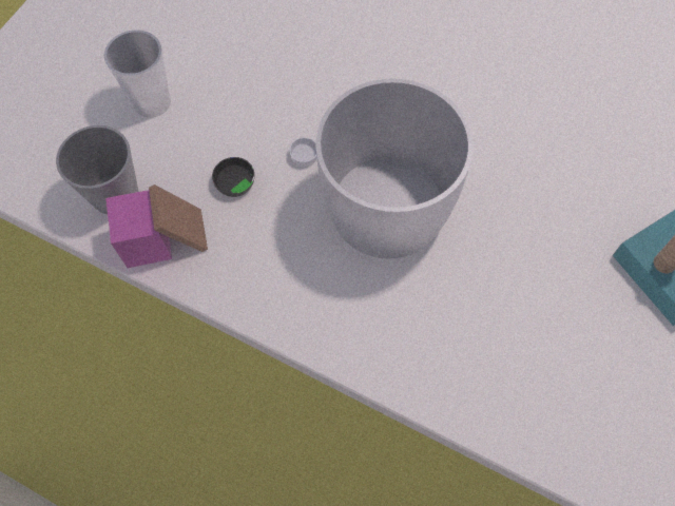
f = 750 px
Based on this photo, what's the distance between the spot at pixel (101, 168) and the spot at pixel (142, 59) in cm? 14.4 centimeters
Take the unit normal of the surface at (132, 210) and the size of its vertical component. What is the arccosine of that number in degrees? 0°
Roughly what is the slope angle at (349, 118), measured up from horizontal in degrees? 88°
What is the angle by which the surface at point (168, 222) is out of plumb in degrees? 28°
